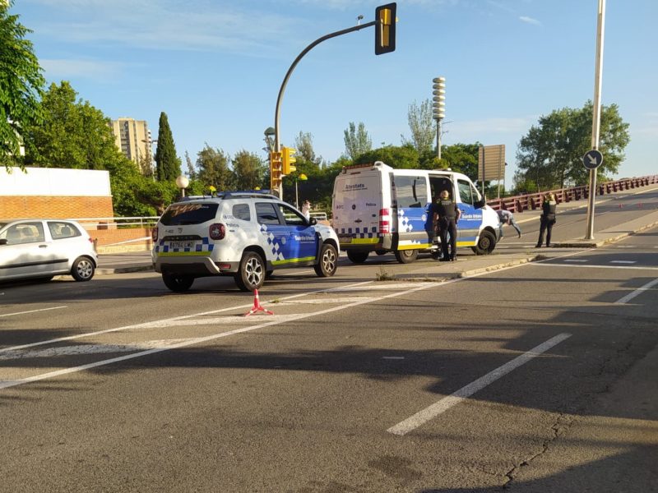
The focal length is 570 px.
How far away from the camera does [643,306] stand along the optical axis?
8.30 m

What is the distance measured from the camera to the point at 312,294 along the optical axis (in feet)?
33.7

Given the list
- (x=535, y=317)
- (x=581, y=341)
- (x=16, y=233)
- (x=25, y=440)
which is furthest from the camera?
(x=16, y=233)

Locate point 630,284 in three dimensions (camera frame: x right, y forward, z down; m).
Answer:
(5.50, 10.48, 0.70)

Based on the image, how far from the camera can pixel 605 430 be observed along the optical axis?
152 inches

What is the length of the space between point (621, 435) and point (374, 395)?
69.8 inches

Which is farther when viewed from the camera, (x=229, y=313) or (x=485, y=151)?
(x=485, y=151)

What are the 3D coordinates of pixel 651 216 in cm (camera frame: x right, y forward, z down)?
(1812, 3231, -169)

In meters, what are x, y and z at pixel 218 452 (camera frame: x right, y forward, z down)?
(-0.69, 3.57, 1.28)

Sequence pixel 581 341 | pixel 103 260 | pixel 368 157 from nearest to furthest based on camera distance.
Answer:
pixel 581 341 → pixel 103 260 → pixel 368 157

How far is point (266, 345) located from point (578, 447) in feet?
11.8

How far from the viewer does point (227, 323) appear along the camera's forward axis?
7.72 metres

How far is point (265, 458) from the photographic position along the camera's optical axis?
11.4 ft

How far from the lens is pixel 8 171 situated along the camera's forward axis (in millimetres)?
17000

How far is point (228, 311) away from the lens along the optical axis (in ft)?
28.8

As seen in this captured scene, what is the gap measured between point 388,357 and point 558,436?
2210 mm

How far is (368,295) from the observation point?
32.5ft

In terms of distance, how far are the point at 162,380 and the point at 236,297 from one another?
5152 millimetres

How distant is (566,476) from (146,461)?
2438 mm

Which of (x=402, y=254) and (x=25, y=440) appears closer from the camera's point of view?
(x=25, y=440)

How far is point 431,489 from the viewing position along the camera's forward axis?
310cm

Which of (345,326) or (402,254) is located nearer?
(345,326)

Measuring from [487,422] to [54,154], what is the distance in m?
48.1
